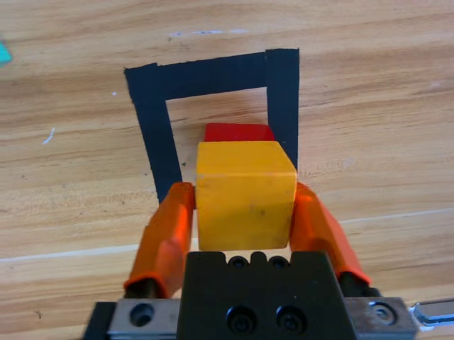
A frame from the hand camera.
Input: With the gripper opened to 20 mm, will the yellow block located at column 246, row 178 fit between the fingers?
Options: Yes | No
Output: No
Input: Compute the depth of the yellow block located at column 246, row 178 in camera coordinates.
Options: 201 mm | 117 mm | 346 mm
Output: 117 mm
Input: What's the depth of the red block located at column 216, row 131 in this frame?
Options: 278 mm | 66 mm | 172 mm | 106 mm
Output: 172 mm
